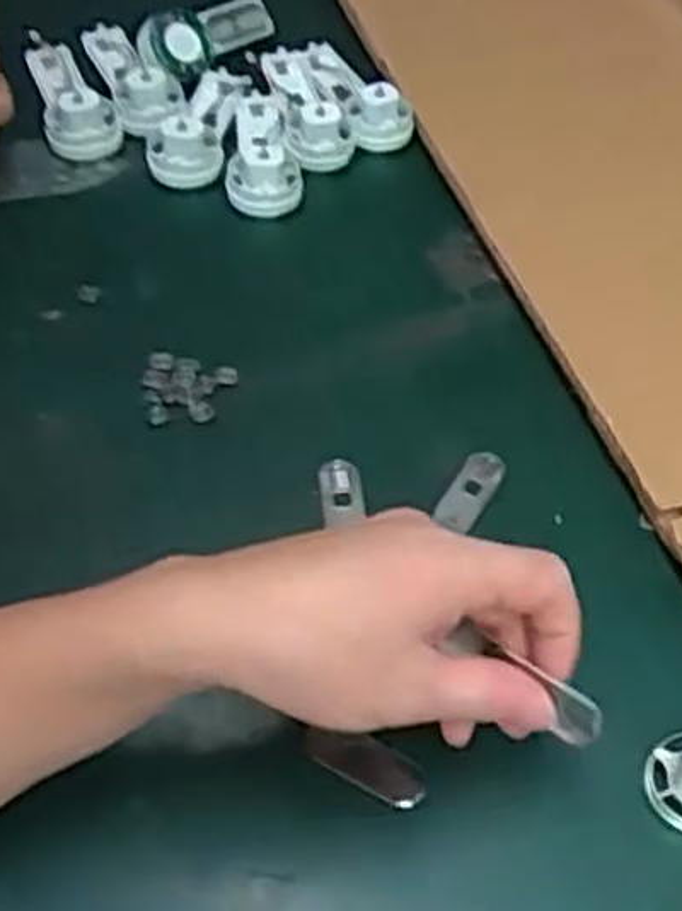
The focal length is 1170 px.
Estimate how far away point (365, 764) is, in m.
0.444
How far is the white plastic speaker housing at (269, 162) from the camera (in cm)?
65.6
